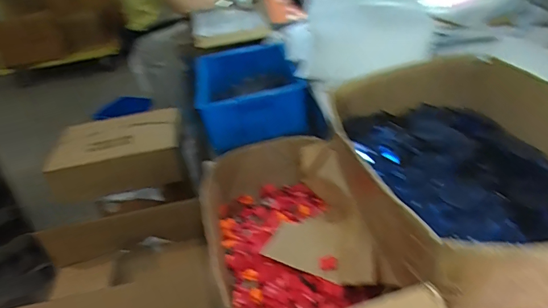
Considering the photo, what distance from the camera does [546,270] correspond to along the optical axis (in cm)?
40.8

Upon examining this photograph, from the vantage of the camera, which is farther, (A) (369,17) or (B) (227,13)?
(B) (227,13)

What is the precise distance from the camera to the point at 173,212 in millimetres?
1013

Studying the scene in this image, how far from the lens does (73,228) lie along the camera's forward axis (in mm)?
1026

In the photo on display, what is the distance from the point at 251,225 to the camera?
2.812ft

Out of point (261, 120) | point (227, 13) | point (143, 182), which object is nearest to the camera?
point (261, 120)

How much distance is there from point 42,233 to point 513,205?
1.059m

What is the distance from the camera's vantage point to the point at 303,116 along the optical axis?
1.195m

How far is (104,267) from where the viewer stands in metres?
1.075

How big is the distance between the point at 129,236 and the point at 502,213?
836mm

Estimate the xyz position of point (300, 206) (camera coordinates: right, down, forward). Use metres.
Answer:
(0.056, 0.111, 0.865)

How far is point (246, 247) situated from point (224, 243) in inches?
2.07

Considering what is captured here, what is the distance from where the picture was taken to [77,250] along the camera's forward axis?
1.050 metres

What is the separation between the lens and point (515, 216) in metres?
0.516

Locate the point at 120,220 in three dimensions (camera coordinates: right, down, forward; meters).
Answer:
(-0.371, 0.160, 0.996)

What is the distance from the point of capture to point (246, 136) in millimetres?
1210

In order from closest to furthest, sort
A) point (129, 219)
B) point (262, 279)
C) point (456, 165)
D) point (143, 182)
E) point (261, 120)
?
1. point (456, 165)
2. point (262, 279)
3. point (129, 219)
4. point (261, 120)
5. point (143, 182)

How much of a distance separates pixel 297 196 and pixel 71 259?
624 millimetres

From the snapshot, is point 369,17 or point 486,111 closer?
point 486,111

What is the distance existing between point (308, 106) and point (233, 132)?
227 mm

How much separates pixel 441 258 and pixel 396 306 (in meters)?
0.065

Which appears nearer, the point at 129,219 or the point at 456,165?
the point at 456,165

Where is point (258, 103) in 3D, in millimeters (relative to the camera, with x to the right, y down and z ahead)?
(-44, -141, 1150)
